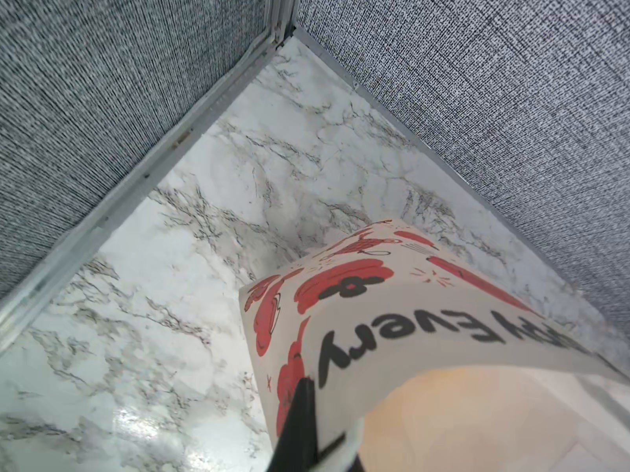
> The point at (306, 19) vs the point at (579, 50): is the first one nearer the camera? Answer yes or no.
no
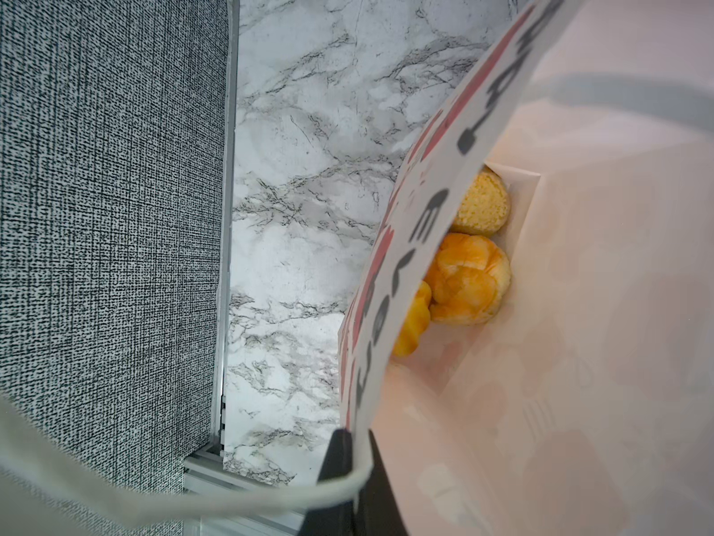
> The point at (147, 332) vs the point at (43, 116): is the first one nearer the camera? Answer yes or no.
no
